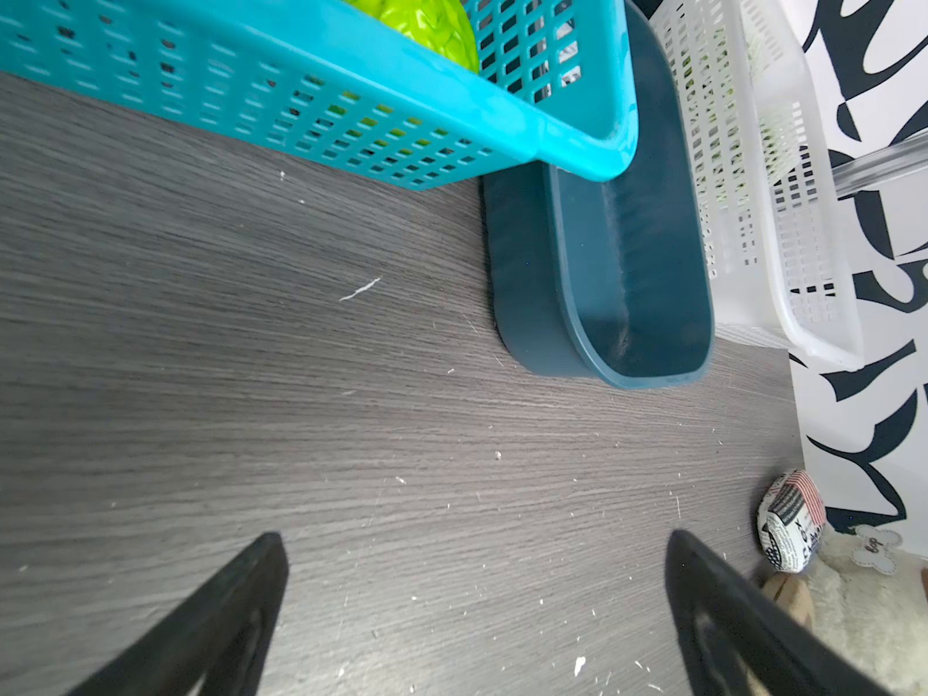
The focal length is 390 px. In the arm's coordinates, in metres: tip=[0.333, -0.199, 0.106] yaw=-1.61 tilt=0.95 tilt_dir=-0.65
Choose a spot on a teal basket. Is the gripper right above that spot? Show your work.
Teal basket: at (385, 126)
Where the gripper would land: (335, 509)
Gap right in the picture ≈ -0.018 m, after correcting for the viewing angle (in raw pixels, the point is right of the landing spot)
Gap up in the picture ≈ 0.122 m
Picture right, in the arm's axes = (cos(yaw), sin(yaw)) = (cos(-1.61), sin(-1.61)) = (-0.039, -0.999)
Picture up, in the arm's axes = (-sin(yaw), cos(yaw)) = (0.999, -0.039)
Move = gap right · picture right + gap up · picture up = -0.018 · (-0.039, -0.999) + 0.122 · (0.999, -0.039) = (0.123, 0.013) m
New position = tip + move = (0.333, -0.199) + (0.123, 0.013) = (0.456, -0.186) m
Length of the move = √(0.123² + 0.013²) = 0.124 m
Lined up (within 0.02 m)? 0.124 ≥ 0.02, so no
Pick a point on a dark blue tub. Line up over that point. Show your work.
Dark blue tub: at (602, 305)
Where the gripper would land: (335, 509)
Gap right in the picture ≈ 0.192 m
Gap up in the picture ≈ 0.122 m
Picture right, in the arm's axes = (cos(yaw), sin(yaw)) = (cos(-1.61), sin(-1.61)) = (-0.039, -0.999)
Picture up, in the arm's axes = (-sin(yaw), cos(yaw)) = (0.999, -0.039)
Move = gap right · picture right + gap up · picture up = 0.192 · (-0.039, -0.999) + 0.122 · (0.999, -0.039) = (0.114, -0.197) m
New position = tip + move = (0.333, -0.199) + (0.114, -0.197) = (0.447, -0.396) m
Length of the move = √(0.114² + (-0.197)²) = 0.228 m
Lined up before the move (within 0.02 m)? 0.228 ≥ 0.02, so no
